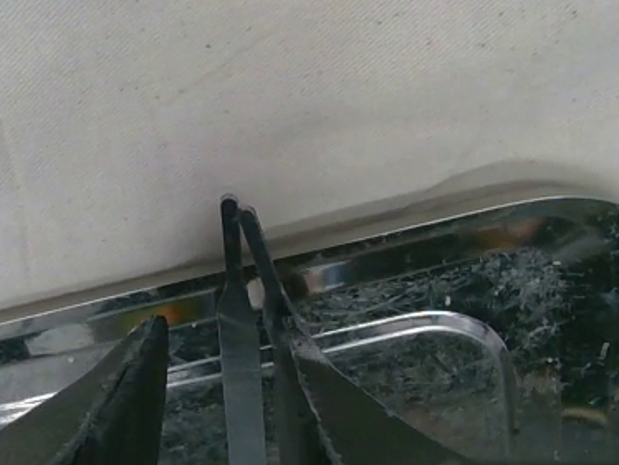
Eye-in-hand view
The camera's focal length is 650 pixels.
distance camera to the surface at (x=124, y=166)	13.7 cm
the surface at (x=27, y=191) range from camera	13.7 cm
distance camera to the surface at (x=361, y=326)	16.8 cm
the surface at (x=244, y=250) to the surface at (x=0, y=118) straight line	6.0 cm
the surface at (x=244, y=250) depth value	15.1 cm
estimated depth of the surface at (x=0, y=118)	12.8 cm
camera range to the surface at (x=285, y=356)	11.6 cm
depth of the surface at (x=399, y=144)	14.2 cm
